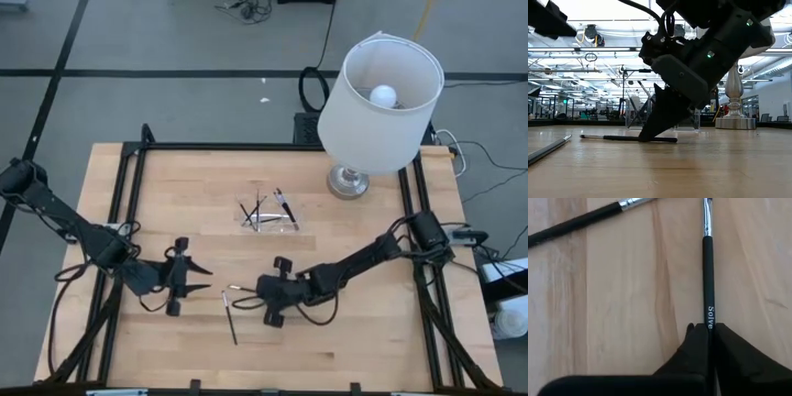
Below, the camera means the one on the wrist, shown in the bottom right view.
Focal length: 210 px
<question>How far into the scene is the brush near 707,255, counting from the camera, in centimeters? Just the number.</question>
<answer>11.7</answer>
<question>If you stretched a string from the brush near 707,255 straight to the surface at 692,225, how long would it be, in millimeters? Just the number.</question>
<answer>25</answer>
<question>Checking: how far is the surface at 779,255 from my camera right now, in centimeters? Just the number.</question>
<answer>11.5</answer>
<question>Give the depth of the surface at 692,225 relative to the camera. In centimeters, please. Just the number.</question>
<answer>12.9</answer>
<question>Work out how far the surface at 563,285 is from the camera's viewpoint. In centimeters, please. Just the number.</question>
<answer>12.5</answer>
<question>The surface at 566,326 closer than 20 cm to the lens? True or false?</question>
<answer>true</answer>
